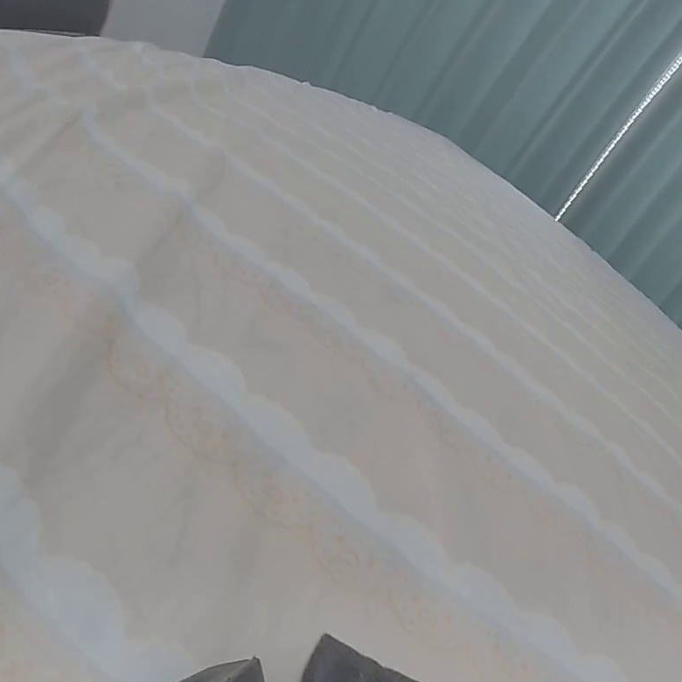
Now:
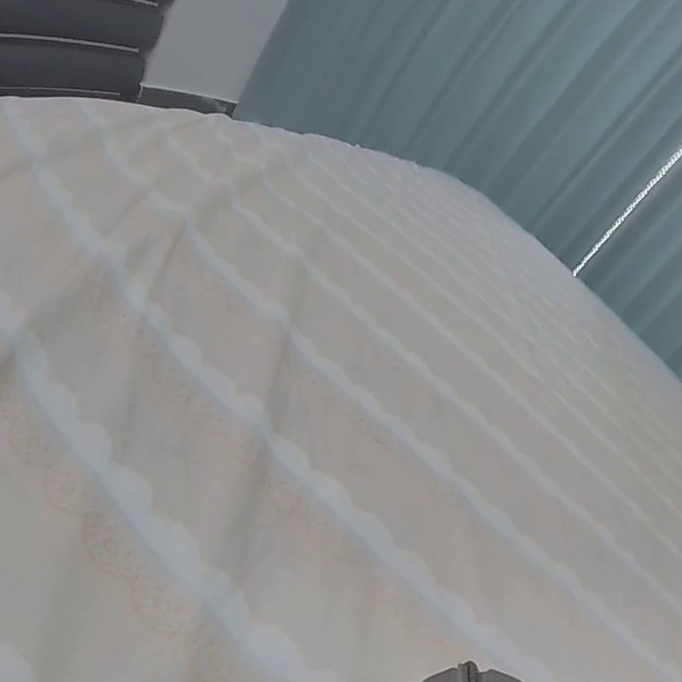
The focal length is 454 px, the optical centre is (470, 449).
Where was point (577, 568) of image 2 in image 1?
[591, 492]
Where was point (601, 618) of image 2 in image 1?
[630, 556]
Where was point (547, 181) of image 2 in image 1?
[519, 129]
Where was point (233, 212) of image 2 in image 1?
[146, 111]
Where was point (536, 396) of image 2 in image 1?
[519, 304]
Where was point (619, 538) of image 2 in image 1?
[638, 460]
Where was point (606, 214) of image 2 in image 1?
[583, 159]
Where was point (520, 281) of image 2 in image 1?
[494, 209]
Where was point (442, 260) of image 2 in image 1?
[402, 177]
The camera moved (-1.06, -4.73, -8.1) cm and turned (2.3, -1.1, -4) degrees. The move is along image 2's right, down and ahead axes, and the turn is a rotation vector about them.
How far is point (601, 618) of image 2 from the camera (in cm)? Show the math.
In image 1: (630, 556)
Lens distortion: too large to triangulate
Depth by eye ~ 28.4 cm
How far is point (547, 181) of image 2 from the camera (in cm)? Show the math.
In image 1: (519, 129)
Lens distortion: too large to triangulate
Depth by eye ~ 125.0 cm
